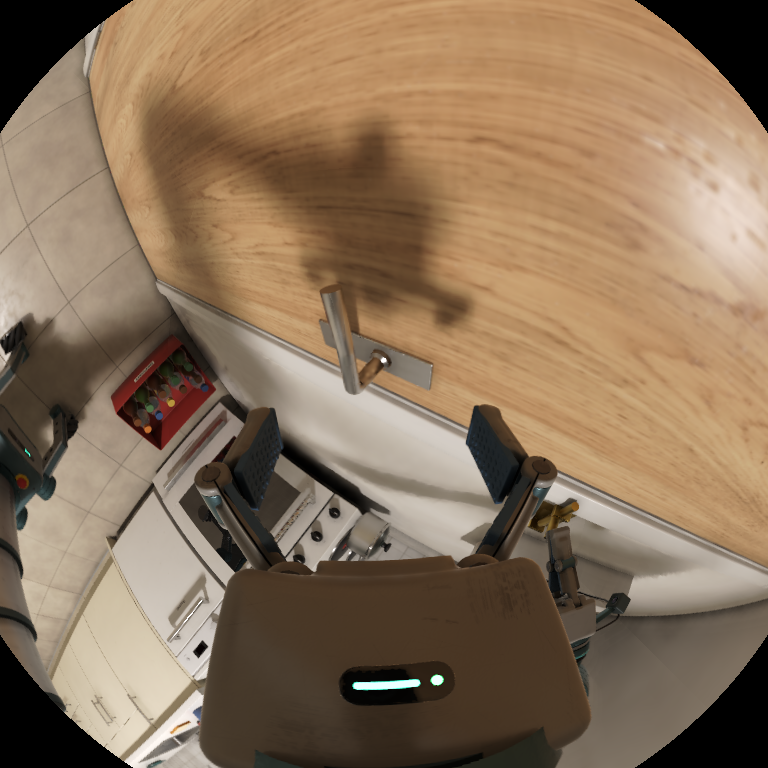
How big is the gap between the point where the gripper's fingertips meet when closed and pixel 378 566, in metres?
0.084

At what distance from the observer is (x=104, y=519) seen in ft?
2.368

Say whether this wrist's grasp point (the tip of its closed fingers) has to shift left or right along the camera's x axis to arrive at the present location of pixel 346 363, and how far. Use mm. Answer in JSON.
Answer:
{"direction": "left", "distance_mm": 27}

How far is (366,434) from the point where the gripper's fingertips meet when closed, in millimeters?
382

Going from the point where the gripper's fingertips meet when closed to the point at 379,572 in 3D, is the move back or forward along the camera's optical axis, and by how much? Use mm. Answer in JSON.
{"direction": "back", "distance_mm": 84}

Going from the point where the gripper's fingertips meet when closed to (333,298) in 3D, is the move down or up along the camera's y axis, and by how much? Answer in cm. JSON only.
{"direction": "up", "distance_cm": 8.1}

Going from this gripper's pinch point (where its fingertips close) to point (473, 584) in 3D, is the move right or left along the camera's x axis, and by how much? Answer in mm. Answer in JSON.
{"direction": "right", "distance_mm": 22}

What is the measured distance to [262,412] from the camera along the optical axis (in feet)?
0.390

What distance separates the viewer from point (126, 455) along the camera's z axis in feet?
2.701

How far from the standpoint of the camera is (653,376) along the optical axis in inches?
5.10

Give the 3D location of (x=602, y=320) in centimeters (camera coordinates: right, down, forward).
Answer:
(14.0, -4.1, 13.6)

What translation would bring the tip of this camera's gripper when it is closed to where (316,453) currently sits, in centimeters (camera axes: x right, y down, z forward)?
(-24.0, 23.1, 82.6)

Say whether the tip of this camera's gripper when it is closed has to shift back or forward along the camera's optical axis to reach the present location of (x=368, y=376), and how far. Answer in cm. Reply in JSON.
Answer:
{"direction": "forward", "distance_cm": 14.4}

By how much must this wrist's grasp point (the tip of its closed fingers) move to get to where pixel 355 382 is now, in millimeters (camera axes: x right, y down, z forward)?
(-22, -22, 118)

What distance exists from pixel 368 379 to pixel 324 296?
11.2 cm

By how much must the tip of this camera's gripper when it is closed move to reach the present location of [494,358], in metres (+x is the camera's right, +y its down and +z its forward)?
(0.096, -0.042, 0.082)

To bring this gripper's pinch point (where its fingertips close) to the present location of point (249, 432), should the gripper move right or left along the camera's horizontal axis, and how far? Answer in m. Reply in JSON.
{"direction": "left", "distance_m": 0.052}

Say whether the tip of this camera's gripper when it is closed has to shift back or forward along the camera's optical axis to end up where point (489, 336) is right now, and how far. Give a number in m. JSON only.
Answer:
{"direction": "forward", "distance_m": 0.069}
